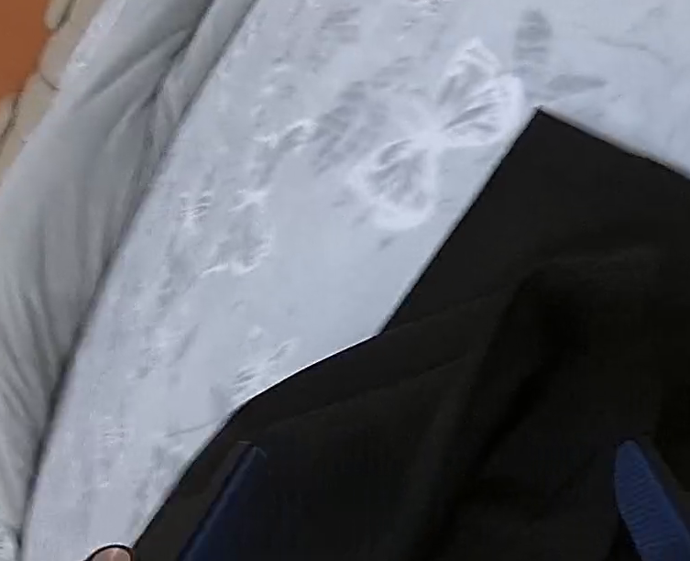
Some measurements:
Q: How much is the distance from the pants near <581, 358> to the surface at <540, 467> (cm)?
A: About 3.5cm, straight-line.
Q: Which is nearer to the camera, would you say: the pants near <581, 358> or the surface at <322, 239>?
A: That's the pants near <581, 358>.
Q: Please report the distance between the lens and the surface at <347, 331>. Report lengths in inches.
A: Approximately 11.0in.
